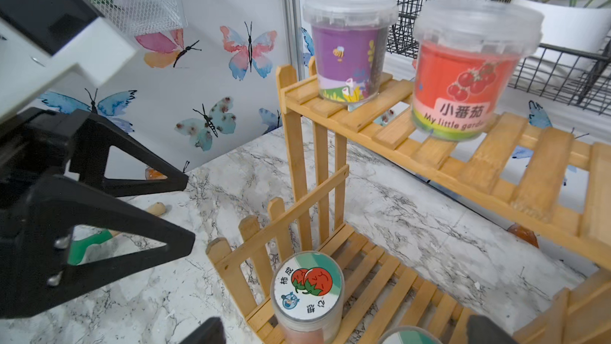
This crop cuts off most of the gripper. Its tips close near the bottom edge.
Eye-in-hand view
If the hand keeps moving straight where it points, how far until the fingertips are level with the placed cup located at (476,37) (millimetres)? Number only.
83

Should the end effector go left or right so it's aligned with the placed cup located at (476,37)?
right

Would the jaws have to travel up or down in the wrist-cam image to be aimed directly at the placed cup located at (476,37)?
up

